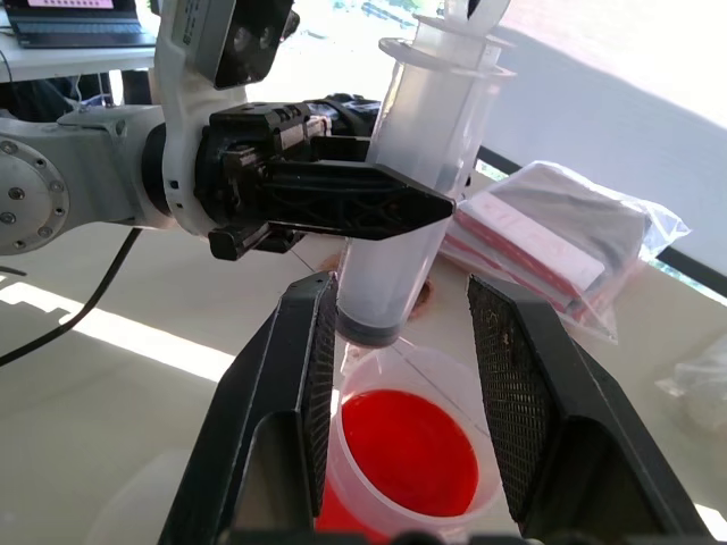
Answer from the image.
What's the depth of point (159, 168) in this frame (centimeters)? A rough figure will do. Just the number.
20
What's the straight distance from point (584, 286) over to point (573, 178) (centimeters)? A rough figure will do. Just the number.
25
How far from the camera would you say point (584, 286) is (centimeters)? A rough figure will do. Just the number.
44
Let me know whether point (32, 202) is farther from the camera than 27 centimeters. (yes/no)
no
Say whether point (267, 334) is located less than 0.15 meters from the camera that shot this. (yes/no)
yes
